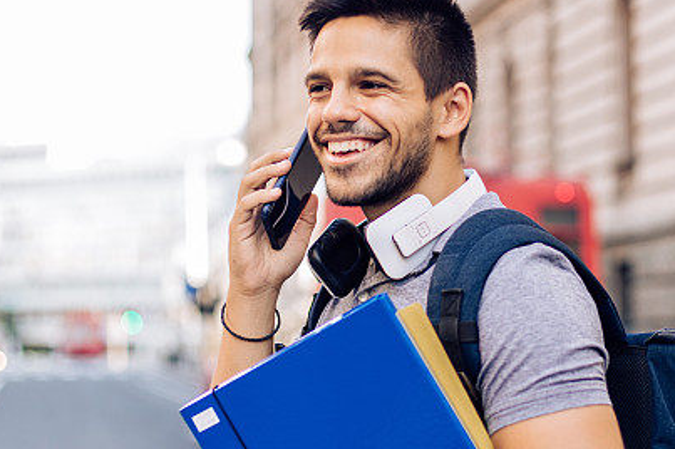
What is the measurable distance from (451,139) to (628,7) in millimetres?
19696

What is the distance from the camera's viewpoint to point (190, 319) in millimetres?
73520

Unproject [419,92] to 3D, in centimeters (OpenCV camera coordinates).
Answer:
(12, -19, 208)

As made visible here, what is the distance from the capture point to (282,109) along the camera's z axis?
1884 inches

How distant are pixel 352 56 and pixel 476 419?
60 centimetres

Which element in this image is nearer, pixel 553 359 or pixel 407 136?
pixel 553 359

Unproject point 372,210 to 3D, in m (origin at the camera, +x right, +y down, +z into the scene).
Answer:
(0.05, -0.02, 2.16)

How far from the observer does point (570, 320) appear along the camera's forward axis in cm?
176

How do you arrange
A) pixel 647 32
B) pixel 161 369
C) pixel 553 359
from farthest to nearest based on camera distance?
pixel 161 369 → pixel 647 32 → pixel 553 359

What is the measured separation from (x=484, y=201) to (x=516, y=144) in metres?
23.8

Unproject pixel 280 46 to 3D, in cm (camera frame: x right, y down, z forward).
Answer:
(-192, -603, 4811)

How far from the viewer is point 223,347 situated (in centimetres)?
246

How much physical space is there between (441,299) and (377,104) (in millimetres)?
376

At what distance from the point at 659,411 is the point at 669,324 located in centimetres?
1746

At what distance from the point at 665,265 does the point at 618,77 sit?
323cm

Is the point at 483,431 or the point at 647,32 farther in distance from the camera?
the point at 647,32

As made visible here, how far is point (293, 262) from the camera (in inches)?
95.4

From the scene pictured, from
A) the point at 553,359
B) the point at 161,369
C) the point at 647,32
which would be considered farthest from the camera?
the point at 161,369

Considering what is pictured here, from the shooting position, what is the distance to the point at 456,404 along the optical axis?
68.9 inches

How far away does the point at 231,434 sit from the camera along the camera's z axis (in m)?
1.89

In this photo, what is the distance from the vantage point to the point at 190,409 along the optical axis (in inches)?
75.1

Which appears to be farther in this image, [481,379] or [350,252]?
[350,252]

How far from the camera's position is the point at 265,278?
2403mm
